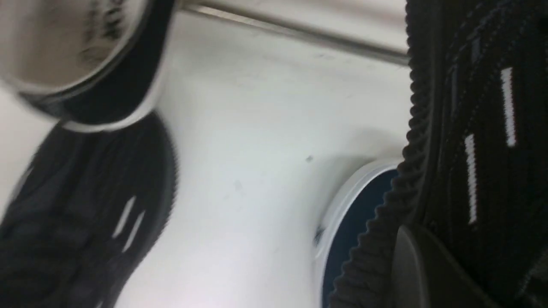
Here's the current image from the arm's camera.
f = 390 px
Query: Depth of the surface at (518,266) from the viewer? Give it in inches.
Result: 3.6 in
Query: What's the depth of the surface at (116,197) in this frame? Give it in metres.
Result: 0.249 m
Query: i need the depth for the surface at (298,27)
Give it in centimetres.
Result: 32.5 cm
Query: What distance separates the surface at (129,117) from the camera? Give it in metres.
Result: 0.203 m
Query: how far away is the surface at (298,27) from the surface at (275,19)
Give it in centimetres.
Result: 2.0 cm
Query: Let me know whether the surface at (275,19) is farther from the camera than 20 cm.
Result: yep
